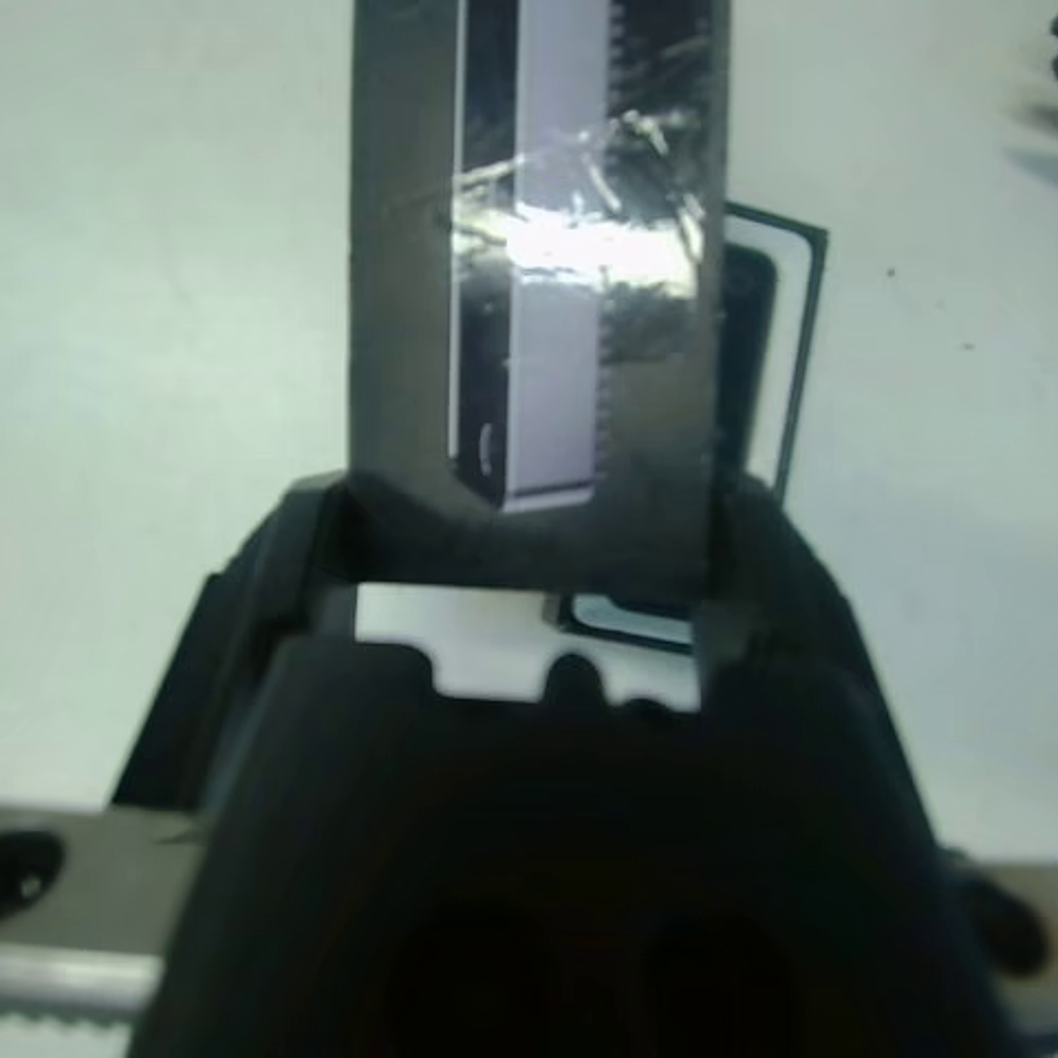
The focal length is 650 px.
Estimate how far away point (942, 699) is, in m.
0.180
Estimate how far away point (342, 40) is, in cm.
16.3
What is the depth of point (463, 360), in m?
0.097
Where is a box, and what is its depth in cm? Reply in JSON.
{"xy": [543, 137], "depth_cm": 9.2}
